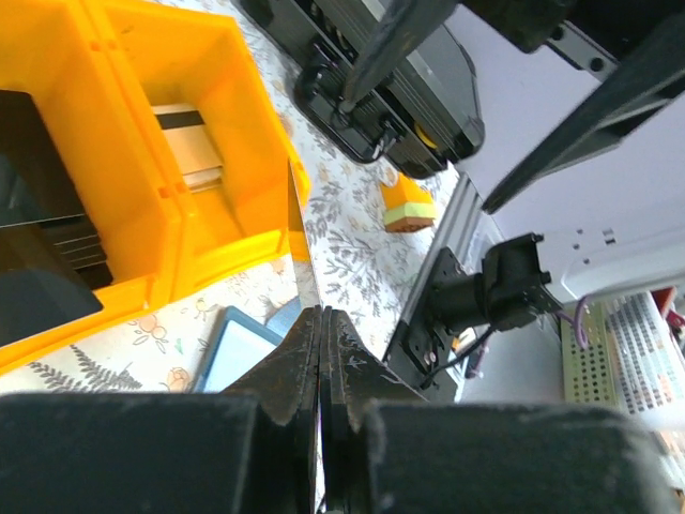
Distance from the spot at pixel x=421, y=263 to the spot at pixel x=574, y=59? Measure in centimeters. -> 41.9
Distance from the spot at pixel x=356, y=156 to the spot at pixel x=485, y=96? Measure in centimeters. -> 29.7
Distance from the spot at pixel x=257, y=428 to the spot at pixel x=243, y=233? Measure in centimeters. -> 35.9
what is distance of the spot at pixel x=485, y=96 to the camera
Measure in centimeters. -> 71.9
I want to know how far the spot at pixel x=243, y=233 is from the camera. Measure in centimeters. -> 38.5
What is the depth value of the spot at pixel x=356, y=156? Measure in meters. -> 0.547
